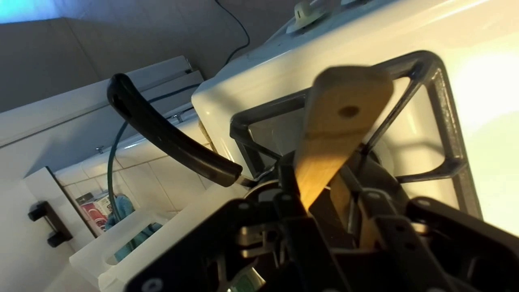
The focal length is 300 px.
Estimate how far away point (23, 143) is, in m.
0.87
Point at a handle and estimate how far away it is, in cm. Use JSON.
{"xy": [209, 164], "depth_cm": 29.1}
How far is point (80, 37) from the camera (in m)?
2.04
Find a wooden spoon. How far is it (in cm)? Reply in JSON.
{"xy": [348, 97], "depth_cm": 10.3}
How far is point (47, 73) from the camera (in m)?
1.66
